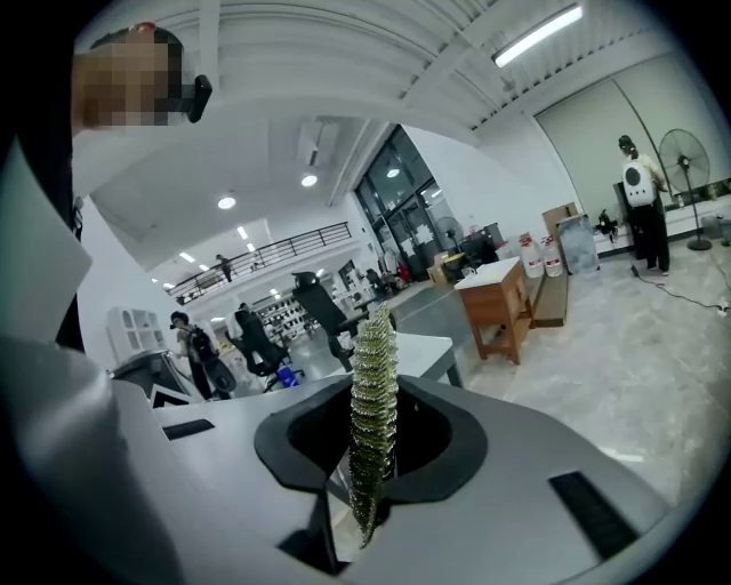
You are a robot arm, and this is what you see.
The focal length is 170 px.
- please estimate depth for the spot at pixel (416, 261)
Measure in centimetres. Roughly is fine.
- around 515 centimetres
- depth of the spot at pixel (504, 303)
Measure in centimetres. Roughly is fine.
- around 109 centimetres
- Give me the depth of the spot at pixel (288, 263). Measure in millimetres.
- around 5490 millimetres
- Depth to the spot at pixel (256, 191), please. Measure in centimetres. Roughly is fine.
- around 452 centimetres
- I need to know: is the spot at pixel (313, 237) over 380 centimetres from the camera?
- yes
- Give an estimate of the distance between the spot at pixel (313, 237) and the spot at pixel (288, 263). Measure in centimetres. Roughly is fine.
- around 137 centimetres
